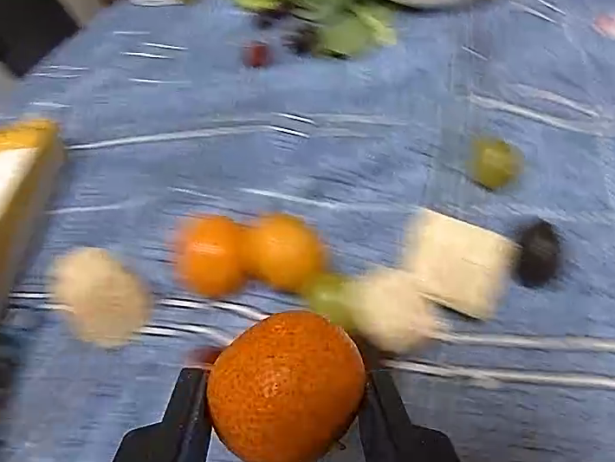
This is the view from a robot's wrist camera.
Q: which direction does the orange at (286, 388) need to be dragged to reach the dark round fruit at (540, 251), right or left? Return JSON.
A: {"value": "right"}
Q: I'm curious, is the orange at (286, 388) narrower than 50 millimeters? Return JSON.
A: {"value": true}
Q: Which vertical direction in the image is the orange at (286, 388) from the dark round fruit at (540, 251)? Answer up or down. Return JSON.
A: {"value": "down"}
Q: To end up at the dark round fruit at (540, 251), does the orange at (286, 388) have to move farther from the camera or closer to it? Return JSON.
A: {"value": "farther"}
